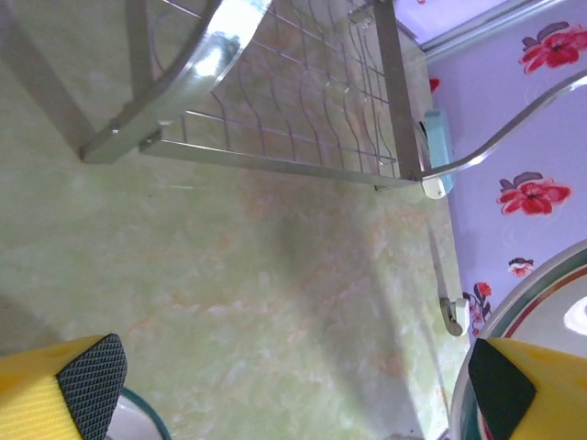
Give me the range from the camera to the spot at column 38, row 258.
21.2 centimetres
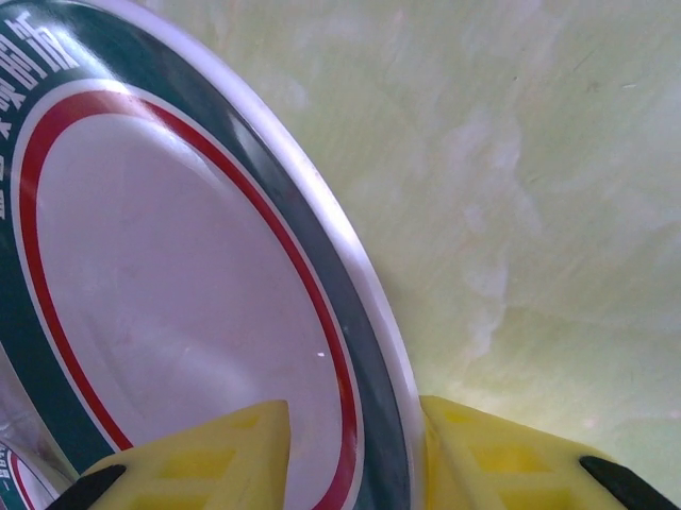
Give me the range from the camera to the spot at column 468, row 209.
7.9 centimetres
